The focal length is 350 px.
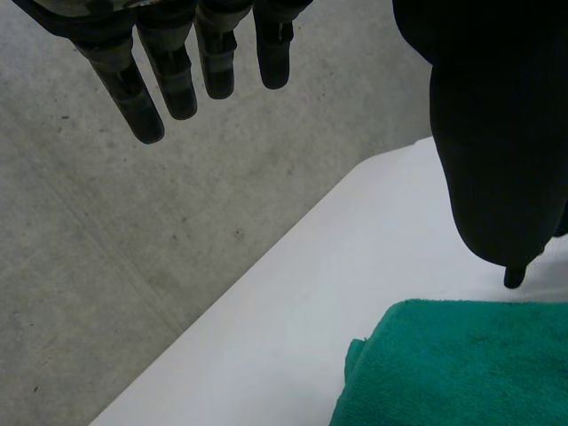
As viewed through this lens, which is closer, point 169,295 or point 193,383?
point 193,383

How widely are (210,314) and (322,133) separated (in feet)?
1.75

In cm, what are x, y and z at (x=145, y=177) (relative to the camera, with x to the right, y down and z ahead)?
(-25.8, -7.3, 64.6)

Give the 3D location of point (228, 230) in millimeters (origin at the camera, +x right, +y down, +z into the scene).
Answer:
(-118, 30, 733)

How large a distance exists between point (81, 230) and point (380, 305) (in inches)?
19.29

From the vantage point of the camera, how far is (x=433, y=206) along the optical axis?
1.718ft

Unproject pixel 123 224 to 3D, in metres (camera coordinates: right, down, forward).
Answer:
(-0.286, 0.014, 0.617)

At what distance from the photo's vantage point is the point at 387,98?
3.550ft

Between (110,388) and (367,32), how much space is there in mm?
1118

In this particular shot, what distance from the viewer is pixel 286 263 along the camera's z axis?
65.9cm

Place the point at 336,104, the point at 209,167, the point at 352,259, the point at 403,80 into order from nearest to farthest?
the point at 352,259 → the point at 209,167 → the point at 336,104 → the point at 403,80

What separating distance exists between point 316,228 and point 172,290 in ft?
1.01

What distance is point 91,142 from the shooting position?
0.60 metres

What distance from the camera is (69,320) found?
0.56m

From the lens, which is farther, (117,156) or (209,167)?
(209,167)

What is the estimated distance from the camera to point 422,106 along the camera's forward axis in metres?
1.19

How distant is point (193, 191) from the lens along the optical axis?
2.283 ft

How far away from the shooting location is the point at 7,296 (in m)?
0.52

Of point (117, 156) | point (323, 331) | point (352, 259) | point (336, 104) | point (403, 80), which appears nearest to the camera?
point (323, 331)

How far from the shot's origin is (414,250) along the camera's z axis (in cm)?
45.3

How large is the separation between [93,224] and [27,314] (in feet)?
0.54

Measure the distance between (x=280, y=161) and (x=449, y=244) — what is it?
1.584 ft

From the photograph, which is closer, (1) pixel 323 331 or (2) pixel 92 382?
(1) pixel 323 331
